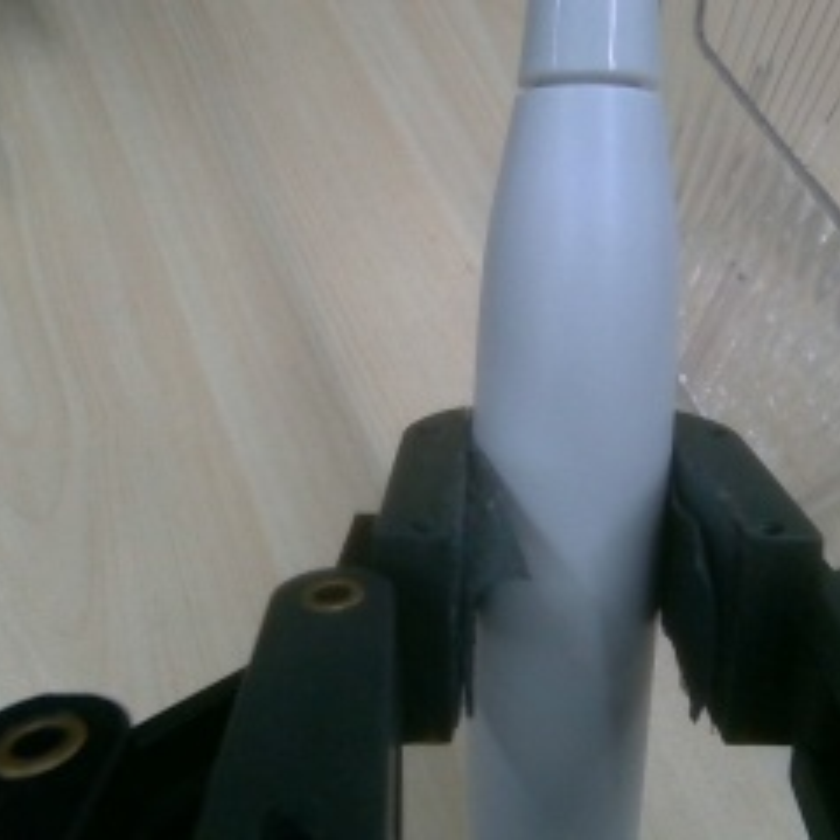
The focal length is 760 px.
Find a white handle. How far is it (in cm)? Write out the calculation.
Position in the image: (575, 330)
Edge pixels: (473, 414), (669, 426)
Span in pixels = √((669 - 473)² + (426 - 414)²) = 196 px
Physical span ≈ 2.3 cm
Depth = focal length · physical span / span in pixels = 760 · 2.3 / 196 = 8.9 cm
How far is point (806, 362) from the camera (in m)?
0.147
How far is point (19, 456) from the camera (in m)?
0.191
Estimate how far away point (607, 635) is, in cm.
8.9
